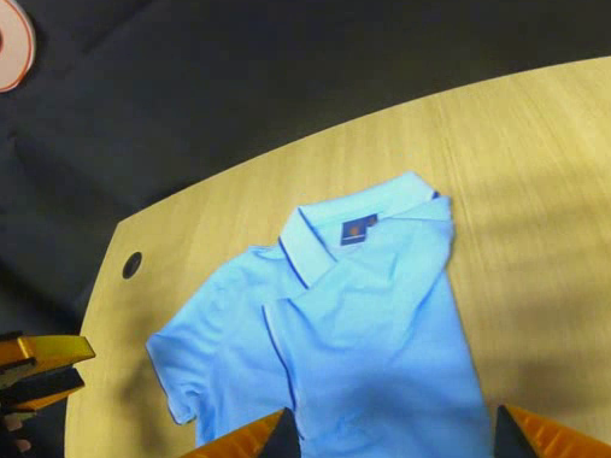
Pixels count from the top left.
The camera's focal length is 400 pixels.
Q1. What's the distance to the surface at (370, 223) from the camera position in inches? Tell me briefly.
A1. The depth is 15.0 in.

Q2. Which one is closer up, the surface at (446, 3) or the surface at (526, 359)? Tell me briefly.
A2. The surface at (526, 359), it seems.

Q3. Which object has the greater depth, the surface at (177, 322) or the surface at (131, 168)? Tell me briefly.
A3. My answer is the surface at (131, 168).

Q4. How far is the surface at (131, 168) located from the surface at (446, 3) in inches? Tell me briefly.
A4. Straight line: 21.1 in.

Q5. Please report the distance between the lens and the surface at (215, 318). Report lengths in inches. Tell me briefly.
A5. I'd say 17.0 in.

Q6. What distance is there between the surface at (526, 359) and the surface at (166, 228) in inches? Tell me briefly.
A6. ~23.0 in

